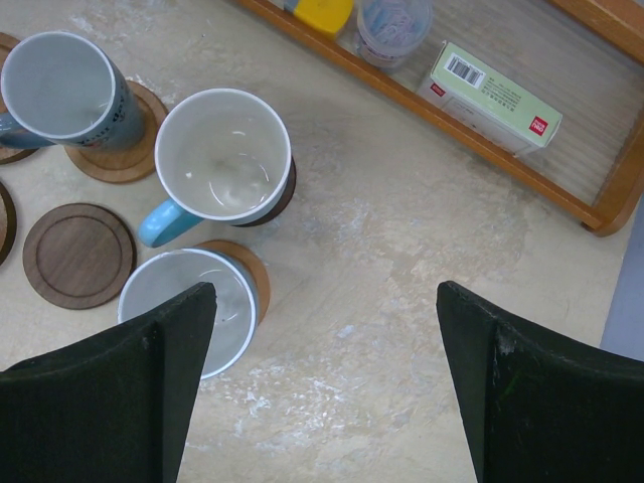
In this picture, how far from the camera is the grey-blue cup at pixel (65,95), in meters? 0.292 m or so.
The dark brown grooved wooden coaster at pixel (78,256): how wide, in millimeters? I'd put it at 90 mm.
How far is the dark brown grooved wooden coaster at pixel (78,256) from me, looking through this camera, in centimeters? About 33.0 cm from the camera.
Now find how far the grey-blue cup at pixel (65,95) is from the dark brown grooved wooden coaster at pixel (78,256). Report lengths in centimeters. That's roughly 12.8 cm.
